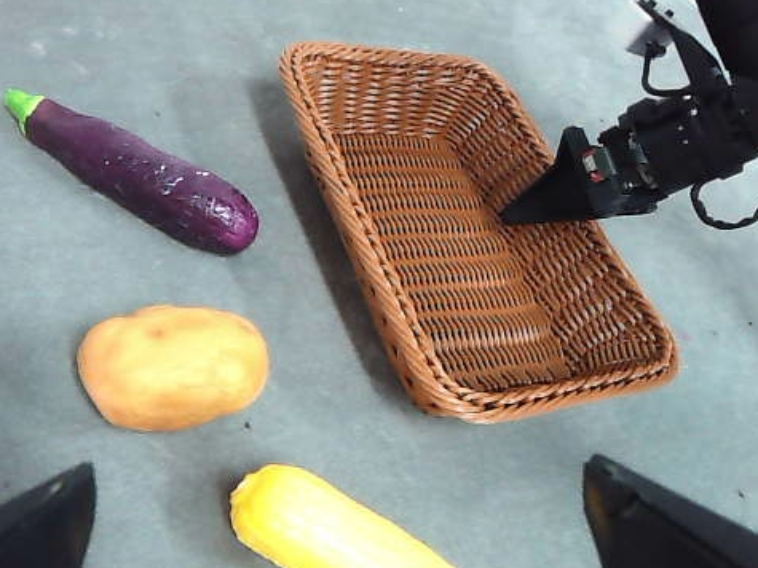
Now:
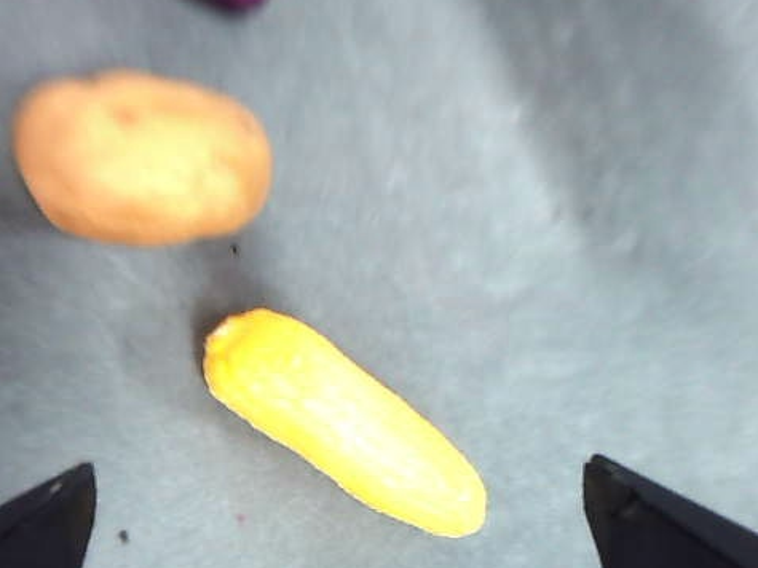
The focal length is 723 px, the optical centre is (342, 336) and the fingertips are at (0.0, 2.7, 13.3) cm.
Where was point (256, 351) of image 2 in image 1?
[270, 496]
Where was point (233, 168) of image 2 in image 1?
[238, 359]
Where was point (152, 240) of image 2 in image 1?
[182, 423]
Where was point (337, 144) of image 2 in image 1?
[320, 336]
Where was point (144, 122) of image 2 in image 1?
[170, 335]
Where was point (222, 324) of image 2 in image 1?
[242, 481]
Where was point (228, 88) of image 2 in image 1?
[231, 307]
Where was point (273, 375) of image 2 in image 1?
[285, 513]
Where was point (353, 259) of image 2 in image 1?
[344, 422]
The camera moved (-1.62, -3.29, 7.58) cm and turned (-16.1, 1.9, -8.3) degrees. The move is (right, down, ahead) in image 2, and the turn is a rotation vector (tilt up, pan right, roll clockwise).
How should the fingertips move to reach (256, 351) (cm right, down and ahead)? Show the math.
Match in image 1: (270, 496)
Lens distortion: small
With the camera's turn undone = (270, 496) rotated by (16.1, -1.9, 8.3) degrees = (240, 278)
Shift in y = 278 - 351 = -73 px
Pixels from centre = 278 - 336 = -58 px
Depth = (focal length × move down - pixels from centre × move ahead) / shift = (723 × (-3.29) - (-58) × 7.58) / (-73) = (-2378.67 - (-439.64)) / (-73) = -1939.03 / (-73) = 26.6 cm
Right of the camera = (x - centre x) × depth / focal length = (256 - 342) × 26.6 / 723 = -3.2 cm
Down from the camera = (y - centre y) × depth / focal length = (351 - 336) × 26.6 / 723 = 0.6 cm
From the fingertips = (right, down, depth) - fingertips = (-3.2, 0.6, 26.6) - (0.0, 2.7, 13.3) = (-3.2, -2.1, 13.3) cm
Would the fingertips close on that exact spot? no
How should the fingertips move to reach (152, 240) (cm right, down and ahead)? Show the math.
Match in image 1: (182, 423)
Lens distortion: small
With the camera's turn undone = (182, 423) rotated by (16.1, -1.9, 8.3) degrees = (159, 193)
Shift in y = 193 - 240 = -47 px
Pixels from centre = 193 - 336 = -143 px
Depth = (focal length × move down - pixels from centre × move ahead) / shift = (723 × (-3.29) - (-143) × 7.58) / (-47) = (-2378.67 - (-1083.94)) / (-47) = -1294.73 / (-47) = 27.5 cm
Right of the camera = (x - centre x) × depth / focal length = (152 - 342) × 27.5 / 723 = -7.2 cm
Down from the camera = (y - centre y) × depth / focal length = (240 - 336) × 27.5 / 723 = -3.7 cm
From the fingertips = (right, down, depth) - fingertips = (-7.2, -3.7, 27.5) - (0.0, 2.7, 13.3) = (-7.2, -6.4, 14.2) cm
Would the fingertips close on that exact spot? no
